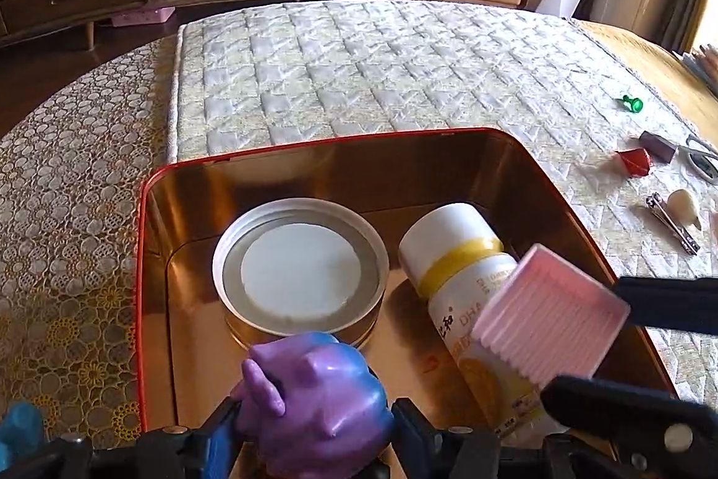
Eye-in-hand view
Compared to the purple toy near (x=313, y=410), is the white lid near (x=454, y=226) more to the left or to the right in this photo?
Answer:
Right
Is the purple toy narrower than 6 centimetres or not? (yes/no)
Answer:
Yes
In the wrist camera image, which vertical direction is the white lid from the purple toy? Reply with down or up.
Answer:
Up
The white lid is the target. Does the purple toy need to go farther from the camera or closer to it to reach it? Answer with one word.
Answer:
Farther
